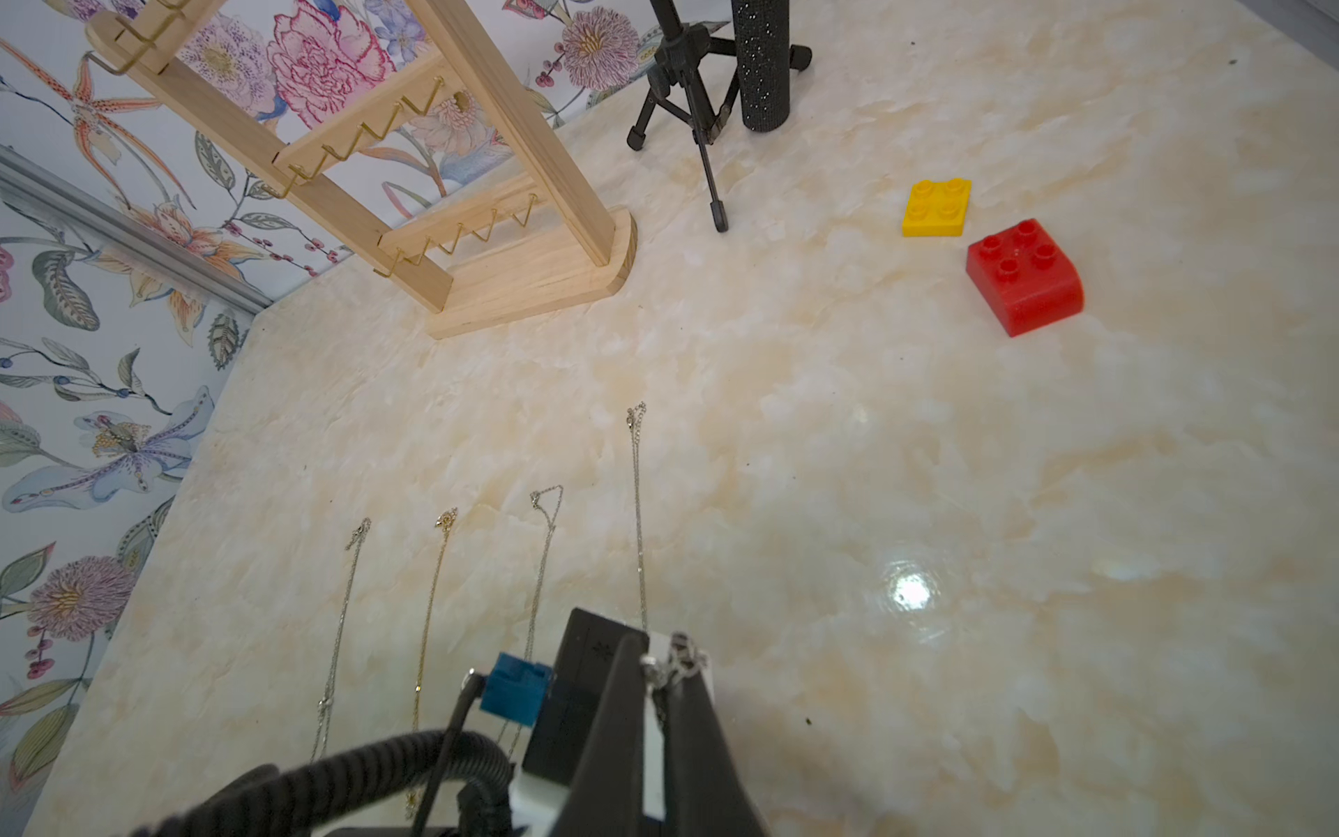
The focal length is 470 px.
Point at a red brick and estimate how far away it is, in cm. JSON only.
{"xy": [1024, 280], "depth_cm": 23.2}
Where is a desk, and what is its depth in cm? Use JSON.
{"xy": [942, 507], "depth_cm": 22.5}
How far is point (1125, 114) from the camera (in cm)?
26.0
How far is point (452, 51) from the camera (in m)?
0.267
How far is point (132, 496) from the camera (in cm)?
64.8
